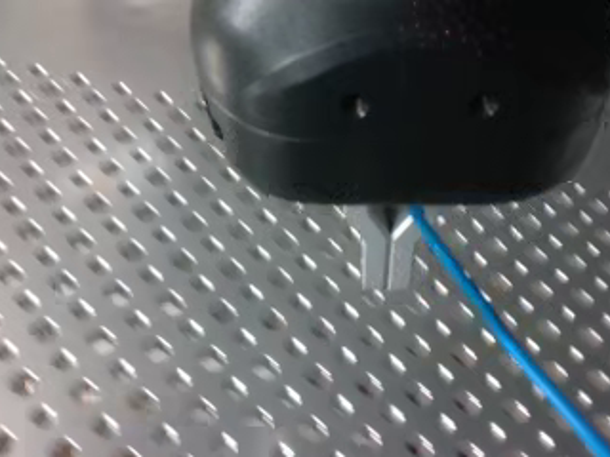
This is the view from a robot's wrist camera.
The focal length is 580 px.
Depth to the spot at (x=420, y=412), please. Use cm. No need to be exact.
From the lens, the spot at (x=420, y=412) is about 22 cm away.

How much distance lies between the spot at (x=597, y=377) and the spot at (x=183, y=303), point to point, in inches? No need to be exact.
The 3D distance between the spot at (x=597, y=377) and the spot at (x=183, y=303) comes to 7 in.

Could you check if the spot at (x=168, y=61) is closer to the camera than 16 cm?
No

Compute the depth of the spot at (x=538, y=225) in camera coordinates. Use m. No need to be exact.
The range from the camera to the spot at (x=538, y=225) is 0.28 m.

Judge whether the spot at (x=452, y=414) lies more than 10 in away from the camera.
No

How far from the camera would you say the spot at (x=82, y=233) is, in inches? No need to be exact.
The range from the camera to the spot at (x=82, y=233) is 10 in.

